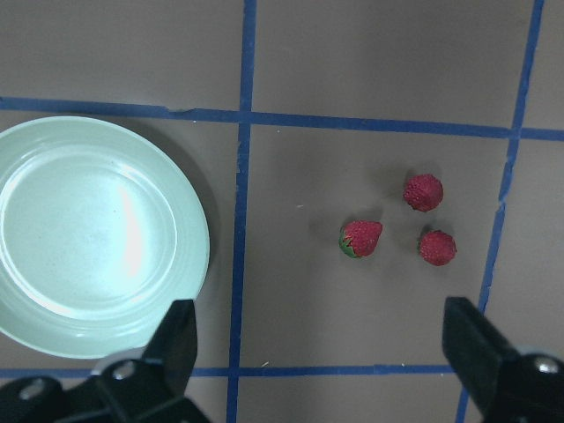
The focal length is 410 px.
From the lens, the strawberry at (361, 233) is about 13.8 in away.
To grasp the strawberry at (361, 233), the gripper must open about 1.3 in.
